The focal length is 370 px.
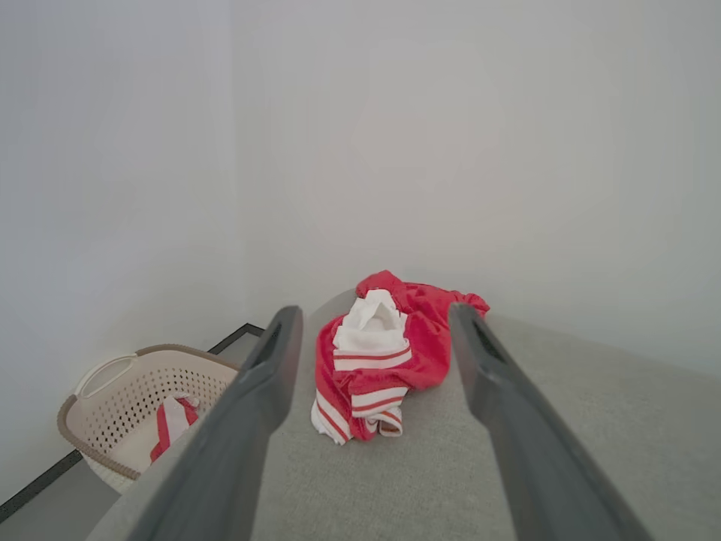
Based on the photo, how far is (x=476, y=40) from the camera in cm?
52.6

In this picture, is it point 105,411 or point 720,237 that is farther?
point 105,411

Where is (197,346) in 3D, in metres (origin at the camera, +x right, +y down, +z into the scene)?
(-0.384, 0.179, 0.892)

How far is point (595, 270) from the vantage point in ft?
1.911

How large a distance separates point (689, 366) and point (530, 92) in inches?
20.43

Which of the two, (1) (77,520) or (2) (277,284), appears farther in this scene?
(2) (277,284)

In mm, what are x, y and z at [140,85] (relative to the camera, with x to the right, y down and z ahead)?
(-362, -306, 604)

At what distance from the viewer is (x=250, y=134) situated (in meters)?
0.765

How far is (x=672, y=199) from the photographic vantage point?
1.652ft

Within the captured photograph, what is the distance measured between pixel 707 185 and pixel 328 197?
2.007 ft

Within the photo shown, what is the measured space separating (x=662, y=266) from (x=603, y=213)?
0.123m

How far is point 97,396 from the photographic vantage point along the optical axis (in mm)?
679

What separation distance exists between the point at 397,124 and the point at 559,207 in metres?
0.301

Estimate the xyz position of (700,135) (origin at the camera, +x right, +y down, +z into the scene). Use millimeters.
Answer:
(465, -184, 462)

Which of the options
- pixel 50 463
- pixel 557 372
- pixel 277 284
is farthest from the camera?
pixel 277 284

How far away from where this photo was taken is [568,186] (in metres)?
0.552

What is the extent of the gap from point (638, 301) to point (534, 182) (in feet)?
0.849

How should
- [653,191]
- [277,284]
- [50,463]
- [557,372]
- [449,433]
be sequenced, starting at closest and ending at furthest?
[449,433]
[557,372]
[653,191]
[50,463]
[277,284]

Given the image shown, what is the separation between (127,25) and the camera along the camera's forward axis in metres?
0.559

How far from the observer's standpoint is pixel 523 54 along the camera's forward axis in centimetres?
51.0

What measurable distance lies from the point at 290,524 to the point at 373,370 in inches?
4.87

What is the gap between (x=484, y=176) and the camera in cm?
59.8

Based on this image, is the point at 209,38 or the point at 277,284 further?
the point at 277,284
